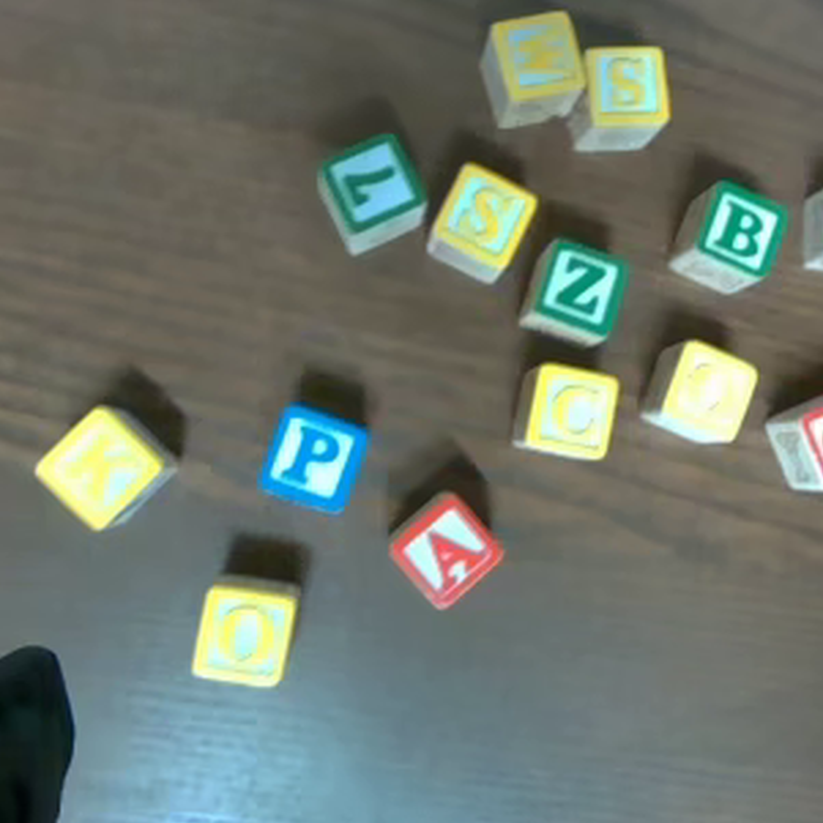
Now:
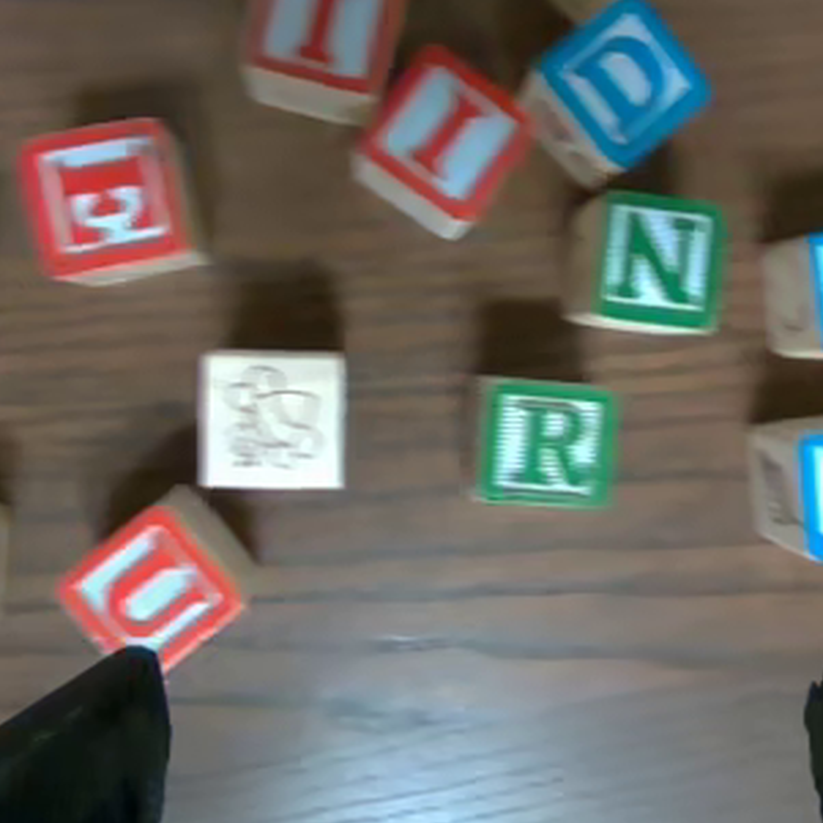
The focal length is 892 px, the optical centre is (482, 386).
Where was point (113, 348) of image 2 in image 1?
[804, 307]
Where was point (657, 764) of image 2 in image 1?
out of view
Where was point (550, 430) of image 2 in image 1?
out of view
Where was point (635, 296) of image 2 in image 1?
out of view
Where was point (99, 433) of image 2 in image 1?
[785, 353]
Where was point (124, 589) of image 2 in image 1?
out of view
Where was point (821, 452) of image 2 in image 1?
out of view
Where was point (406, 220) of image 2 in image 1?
out of view
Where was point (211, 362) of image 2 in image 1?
out of view
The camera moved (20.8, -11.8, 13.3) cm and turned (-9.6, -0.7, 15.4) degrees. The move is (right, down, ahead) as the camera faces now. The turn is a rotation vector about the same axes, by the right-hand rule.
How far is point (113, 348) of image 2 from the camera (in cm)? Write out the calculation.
Same point in image 1: (804, 307)
Lens distortion: small
Corrected for the turn = (804, 307) rotated by (9.6, 0.7, -15.4) degrees = (774, 65)
Parallax in x = 774 - 113 = 661 px
Pixels from centre = 774 - 482 = 292 px
Depth = (focal length · move right - pixels from centre · move ahead) / parallax = (892 · 20.8 - 292 · 13.3) / 661 = (18553.6 - 3883.6) / 661 = 14670 / 661 = 22.2 cm
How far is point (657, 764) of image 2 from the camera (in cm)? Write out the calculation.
Same point in image 1: out of view, so can't triangulate
Depth by eye ≈ 24.3 cm
